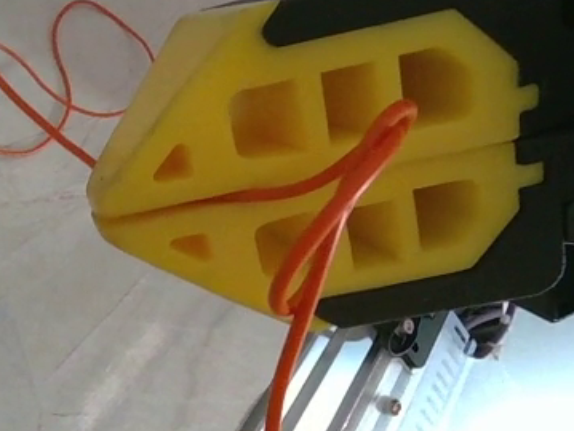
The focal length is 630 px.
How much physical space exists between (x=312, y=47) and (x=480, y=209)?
35 mm

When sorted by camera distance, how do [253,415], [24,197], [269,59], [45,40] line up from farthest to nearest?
1. [253,415]
2. [45,40]
3. [24,197]
4. [269,59]

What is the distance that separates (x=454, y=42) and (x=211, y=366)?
0.825ft

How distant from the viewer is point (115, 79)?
0.304 m

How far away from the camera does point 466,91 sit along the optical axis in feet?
0.289

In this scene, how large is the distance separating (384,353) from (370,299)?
1.032 ft

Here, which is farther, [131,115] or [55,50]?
[55,50]

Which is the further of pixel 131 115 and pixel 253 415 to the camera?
pixel 253 415

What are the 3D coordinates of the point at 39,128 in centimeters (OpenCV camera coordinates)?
(-10.8, -3.8, 27.2)

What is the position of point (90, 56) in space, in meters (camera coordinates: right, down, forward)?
(-0.093, -0.075, 0.296)

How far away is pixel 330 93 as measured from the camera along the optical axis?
0.091 metres

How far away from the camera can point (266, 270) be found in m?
0.095

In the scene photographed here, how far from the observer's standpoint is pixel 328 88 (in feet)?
0.296

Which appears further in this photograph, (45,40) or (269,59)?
(45,40)

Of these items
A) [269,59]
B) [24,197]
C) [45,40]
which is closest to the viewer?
[269,59]

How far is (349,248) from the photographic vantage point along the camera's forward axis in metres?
0.096

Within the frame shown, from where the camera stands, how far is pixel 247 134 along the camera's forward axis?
93mm

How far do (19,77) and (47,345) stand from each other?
0.116 m

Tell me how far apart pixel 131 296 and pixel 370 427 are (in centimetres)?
17.7

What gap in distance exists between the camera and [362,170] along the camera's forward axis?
0.084 m

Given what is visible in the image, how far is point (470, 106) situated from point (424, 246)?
0.022 metres

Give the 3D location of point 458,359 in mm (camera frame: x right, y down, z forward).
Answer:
(124, 105, 455)

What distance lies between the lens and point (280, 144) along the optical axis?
0.091m
